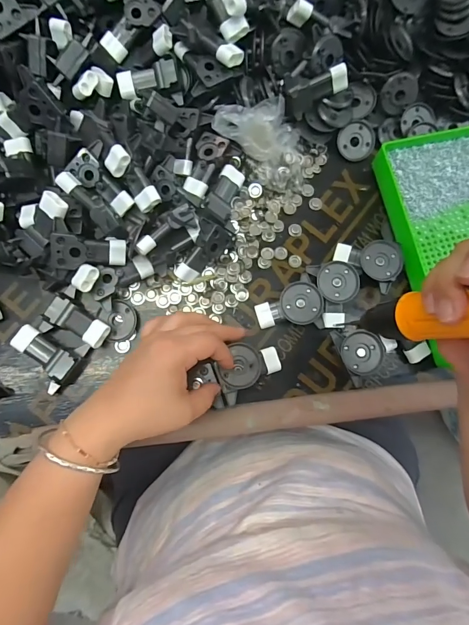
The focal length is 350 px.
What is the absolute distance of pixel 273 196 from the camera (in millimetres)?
393

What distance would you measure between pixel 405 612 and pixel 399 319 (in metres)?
0.172

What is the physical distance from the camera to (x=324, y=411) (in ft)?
1.165

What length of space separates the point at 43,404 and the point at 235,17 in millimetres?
422

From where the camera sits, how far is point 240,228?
1.269 feet

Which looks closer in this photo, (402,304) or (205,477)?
(402,304)

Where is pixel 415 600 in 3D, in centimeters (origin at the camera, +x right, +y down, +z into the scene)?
(10.7, 17.1, 21.0)

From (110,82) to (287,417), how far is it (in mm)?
379

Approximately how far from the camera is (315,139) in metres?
0.399

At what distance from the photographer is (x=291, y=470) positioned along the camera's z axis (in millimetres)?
333

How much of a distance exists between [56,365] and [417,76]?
19.52 inches

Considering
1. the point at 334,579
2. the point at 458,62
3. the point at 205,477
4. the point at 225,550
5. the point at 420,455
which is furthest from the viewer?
the point at 420,455

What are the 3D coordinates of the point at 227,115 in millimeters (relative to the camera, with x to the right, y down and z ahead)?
(-6, -173, 312)

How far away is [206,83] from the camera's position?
34.5cm

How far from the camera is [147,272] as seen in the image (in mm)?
368

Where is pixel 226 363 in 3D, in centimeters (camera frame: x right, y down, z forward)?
(-0.7, 4.5, 31.1)

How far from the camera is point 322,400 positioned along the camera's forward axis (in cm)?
36.1

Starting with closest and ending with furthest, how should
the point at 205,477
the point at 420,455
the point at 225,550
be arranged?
the point at 225,550 → the point at 205,477 → the point at 420,455

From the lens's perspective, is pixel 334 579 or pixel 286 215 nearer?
pixel 334 579

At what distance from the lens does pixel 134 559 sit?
1.286 ft

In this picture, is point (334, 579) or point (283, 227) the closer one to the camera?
point (334, 579)

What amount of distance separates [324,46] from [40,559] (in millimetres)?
518

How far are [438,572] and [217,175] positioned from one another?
380 millimetres
